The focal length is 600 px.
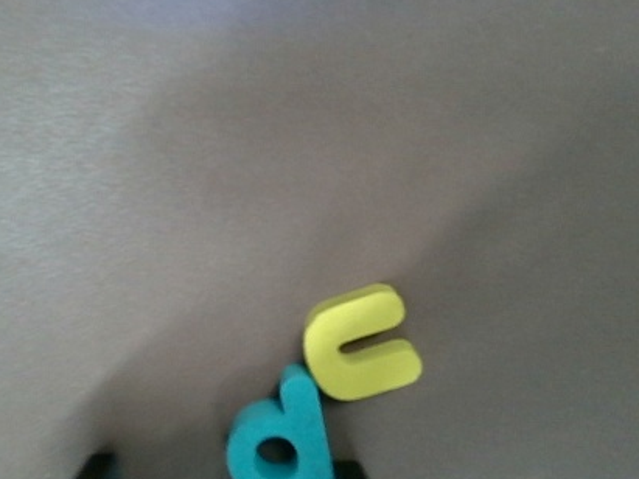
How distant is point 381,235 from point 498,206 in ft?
0.087

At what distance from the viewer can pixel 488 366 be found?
0.478 feet

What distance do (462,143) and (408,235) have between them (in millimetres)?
23

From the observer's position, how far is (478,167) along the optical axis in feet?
0.446

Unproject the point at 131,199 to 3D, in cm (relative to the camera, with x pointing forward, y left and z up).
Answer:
(13.4, 4.3, 0.9)

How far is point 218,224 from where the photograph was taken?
13.6cm

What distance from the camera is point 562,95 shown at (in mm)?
134

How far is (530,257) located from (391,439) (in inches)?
2.16

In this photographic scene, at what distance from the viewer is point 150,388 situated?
143mm

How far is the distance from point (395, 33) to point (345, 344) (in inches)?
2.73

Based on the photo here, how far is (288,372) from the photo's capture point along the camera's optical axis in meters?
0.141

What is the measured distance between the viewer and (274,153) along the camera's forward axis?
13.3cm

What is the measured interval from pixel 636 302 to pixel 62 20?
0.143 metres

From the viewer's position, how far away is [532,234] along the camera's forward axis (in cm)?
14.0

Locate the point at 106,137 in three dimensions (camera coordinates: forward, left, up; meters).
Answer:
(0.131, 0.047, 0.023)

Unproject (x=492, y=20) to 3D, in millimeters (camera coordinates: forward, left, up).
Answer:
(130, -36, 45)

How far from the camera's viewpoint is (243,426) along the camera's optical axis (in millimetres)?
139

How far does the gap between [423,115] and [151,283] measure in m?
0.072
